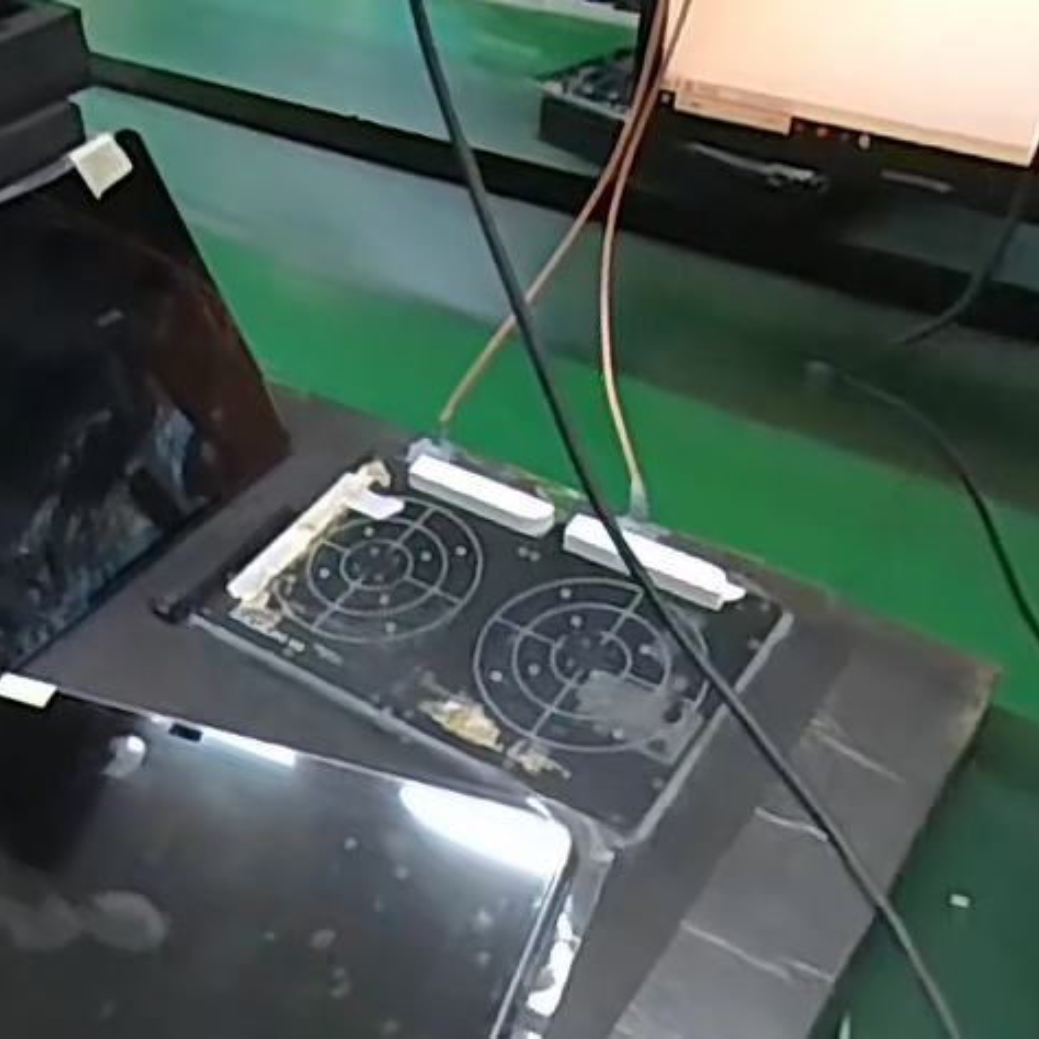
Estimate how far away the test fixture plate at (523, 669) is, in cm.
54.7
